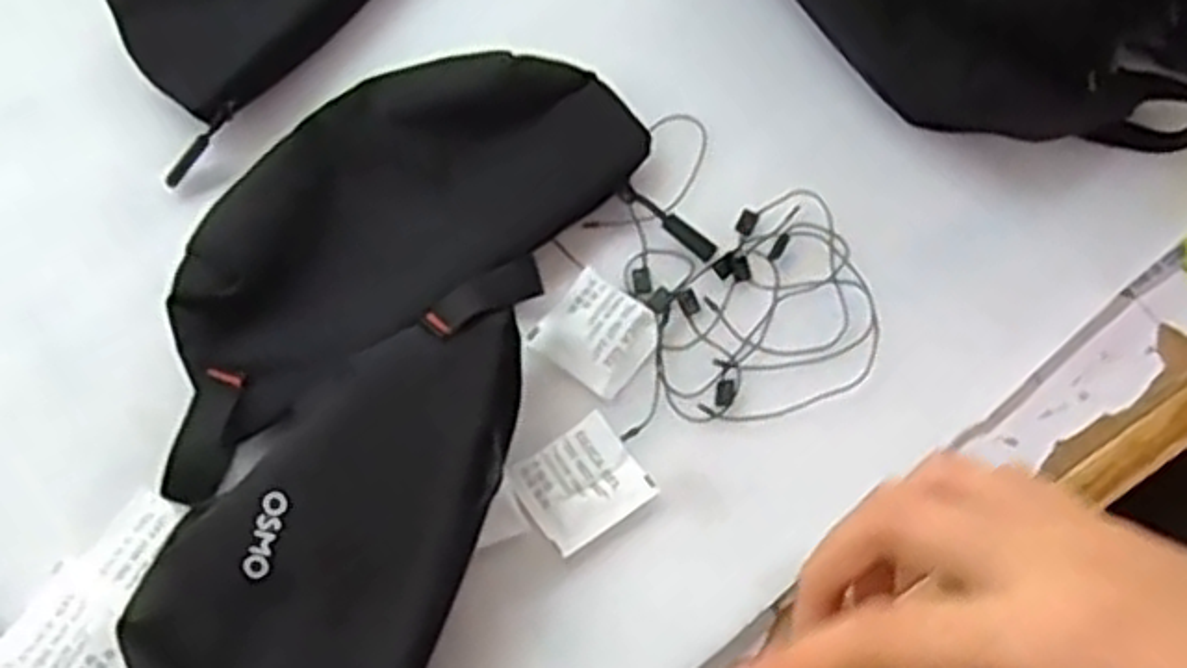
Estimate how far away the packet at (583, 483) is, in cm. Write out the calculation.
Edges: (529, 520), (627, 451)
Physical size ≈ 4.3 cm
Apparent size = √((627 - 529)² + (520 - 451)²) = 120 px
Focal length ≈ 1090 px
Distance = focal length · physical size / apparent size = 1090 · 4.3 / 120 = 39.1 cm
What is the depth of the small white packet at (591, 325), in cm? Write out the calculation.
Edges: (554, 304), (642, 365)
Physical size ≈ 4.1 cm
Apparent size = √((642 - 554)² + (365 - 304)²) = 107 px
Distance = focal length · physical size / apparent size = 1090 · 4.1 / 107 = 41.8 cm
